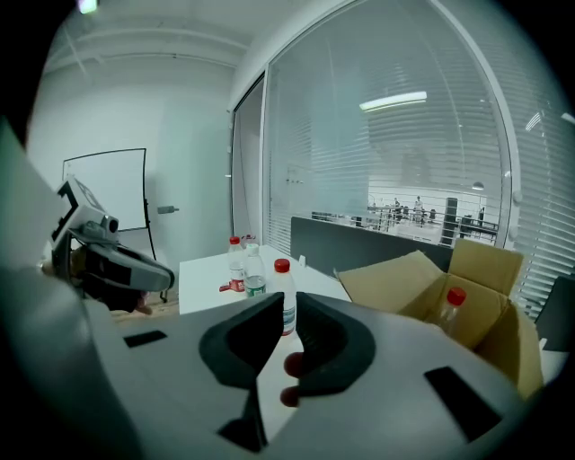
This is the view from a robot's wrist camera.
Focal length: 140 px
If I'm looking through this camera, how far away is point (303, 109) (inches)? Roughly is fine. about 25 inches
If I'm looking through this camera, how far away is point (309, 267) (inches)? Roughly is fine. about 27 inches
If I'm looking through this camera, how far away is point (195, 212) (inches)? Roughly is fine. about 57 inches
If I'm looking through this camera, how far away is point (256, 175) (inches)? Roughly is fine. about 86 inches
